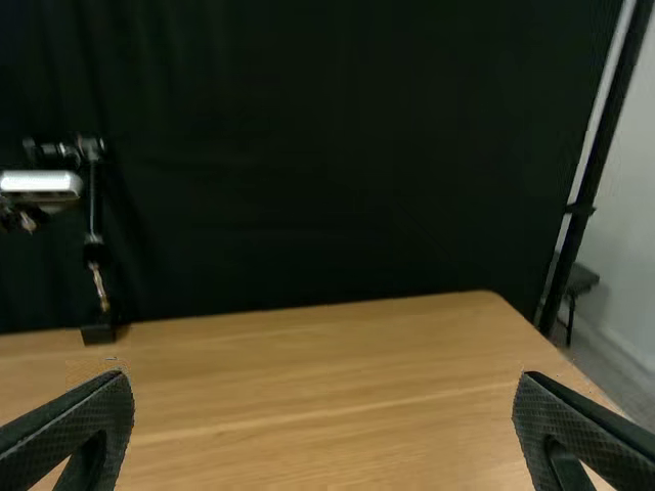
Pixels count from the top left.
- how far away is the surface at (216,175) from the camera in this shot
(A) 696 mm
(B) 5891 mm
(C) 2890 mm
(D) 1418 mm
- (A)
- how far away is the surface at (386,51) from the camera in this shot
(A) 1119 mm
(B) 648 mm
- (B)
- how far away is the surface at (475,347) from the camera in this shot
(A) 2943 mm
(B) 610 mm
(C) 1742 mm
(D) 1031 mm
- (B)
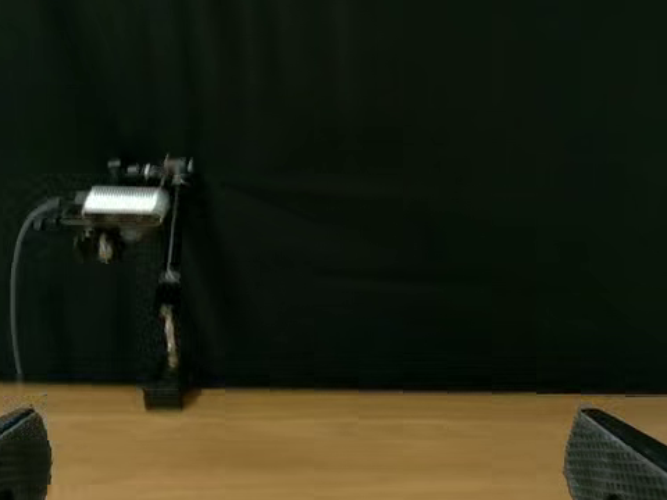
- how far away is the surface at (74,146) from the camera in this shot
(A) 707 mm
(B) 365 mm
- (A)
- how far away is the surface at (584,229) from the camera in this shot
(A) 719 mm
(B) 353 mm
(C) 85 mm
(D) 174 mm
- (A)
- how far away is the surface at (109,115) from the camera in this shot
(A) 381 mm
(B) 1281 mm
(C) 699 mm
(D) 208 mm
- (C)
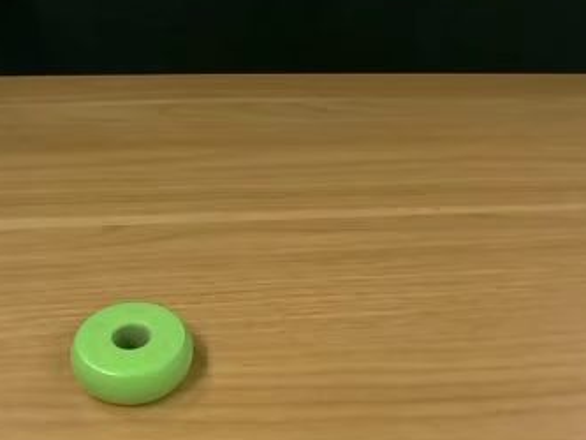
- how far away is the surface at (129,300) from the camera in this shot
(A) 347 mm
(B) 708 mm
- (A)
- how far away is the surface at (201,69) from the camera in this shot
(A) 1104 mm
(B) 722 mm
- (B)
- how far away is the surface at (391,247) from the camera in this shot
(A) 1629 mm
(B) 400 mm
(C) 807 mm
- (B)
